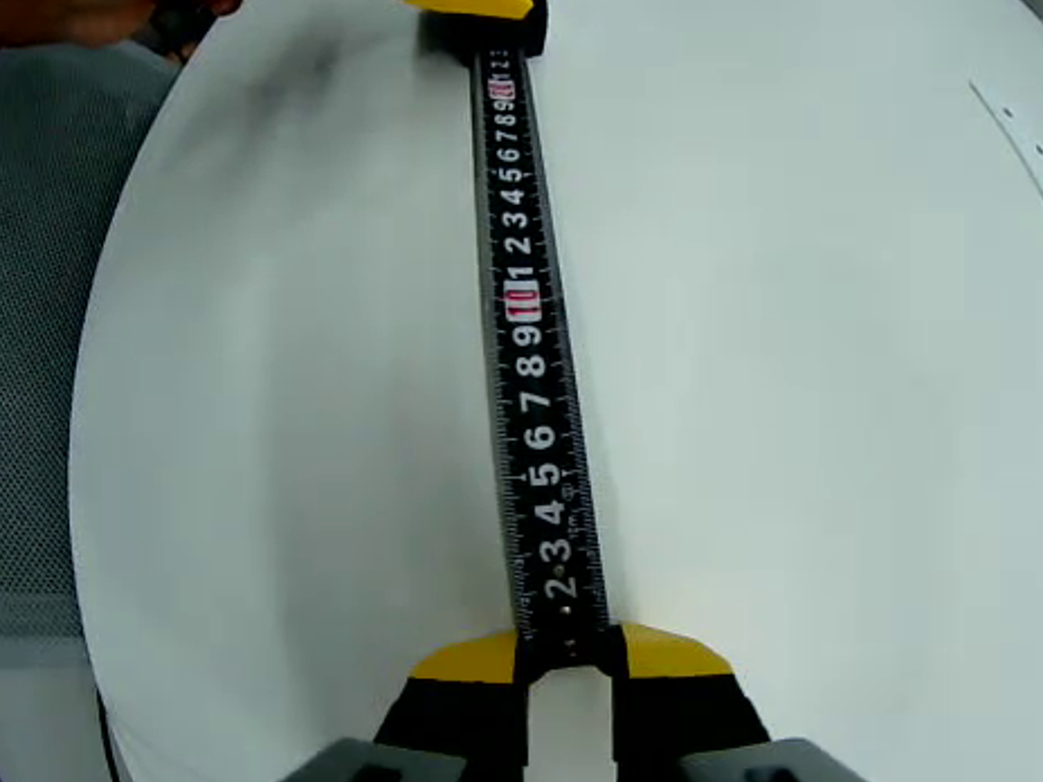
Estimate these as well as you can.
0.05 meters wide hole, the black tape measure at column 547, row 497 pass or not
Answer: Yes
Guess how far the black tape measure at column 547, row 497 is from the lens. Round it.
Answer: 12 centimeters
